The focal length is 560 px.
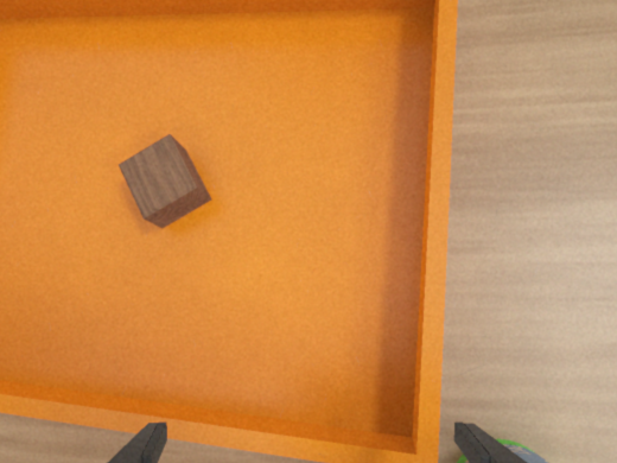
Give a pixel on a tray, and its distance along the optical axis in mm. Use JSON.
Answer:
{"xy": [217, 297], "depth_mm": 287}

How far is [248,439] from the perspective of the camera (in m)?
0.230

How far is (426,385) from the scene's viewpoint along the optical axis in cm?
22.5

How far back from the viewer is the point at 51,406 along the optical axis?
0.800 ft

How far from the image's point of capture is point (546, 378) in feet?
0.860

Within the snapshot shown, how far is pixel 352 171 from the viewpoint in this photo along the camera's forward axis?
0.290 m

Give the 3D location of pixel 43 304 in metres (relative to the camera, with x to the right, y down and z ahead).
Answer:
(-0.145, 0.040, 0.299)

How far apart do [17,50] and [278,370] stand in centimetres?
25.0

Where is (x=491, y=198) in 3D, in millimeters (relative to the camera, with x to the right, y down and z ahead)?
(88, -16, 281)

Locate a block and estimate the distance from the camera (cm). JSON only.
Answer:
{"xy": [164, 182], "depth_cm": 27.4}

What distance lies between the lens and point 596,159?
27.8 cm

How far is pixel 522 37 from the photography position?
294 mm

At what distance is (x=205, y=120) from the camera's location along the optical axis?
307 millimetres
